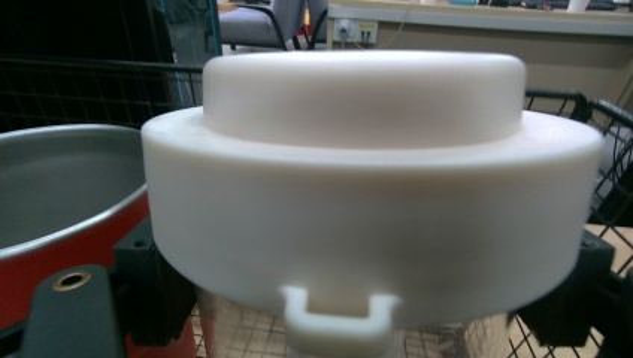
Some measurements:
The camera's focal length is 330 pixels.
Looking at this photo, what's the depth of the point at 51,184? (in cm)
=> Seen from the camera, the point at 51,184 lies at a depth of 14.3 centimeters.
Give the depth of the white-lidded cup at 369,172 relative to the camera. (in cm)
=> In camera coordinates, the white-lidded cup at 369,172 has a depth of 4.2 centimeters.
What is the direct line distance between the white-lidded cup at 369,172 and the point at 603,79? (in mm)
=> The estimated distance from the point at 603,79 to the white-lidded cup at 369,172 is 1746 millimeters.
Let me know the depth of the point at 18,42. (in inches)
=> The point at 18,42 sits 40.4 inches from the camera.
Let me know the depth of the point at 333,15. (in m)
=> The camera sees the point at 333,15 at a depth of 1.267 meters.
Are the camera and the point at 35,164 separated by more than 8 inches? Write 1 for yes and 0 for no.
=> 0
